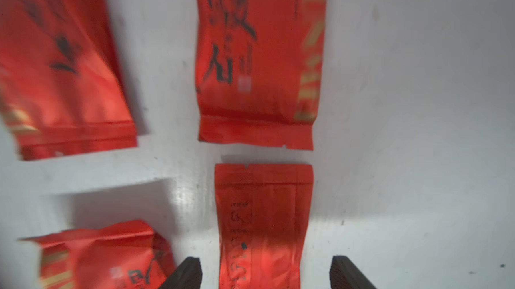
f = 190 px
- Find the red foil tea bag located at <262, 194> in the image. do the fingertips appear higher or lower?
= lower
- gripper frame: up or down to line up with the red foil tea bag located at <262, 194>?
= up
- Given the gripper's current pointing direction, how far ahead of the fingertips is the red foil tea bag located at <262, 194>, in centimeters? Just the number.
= 2.1
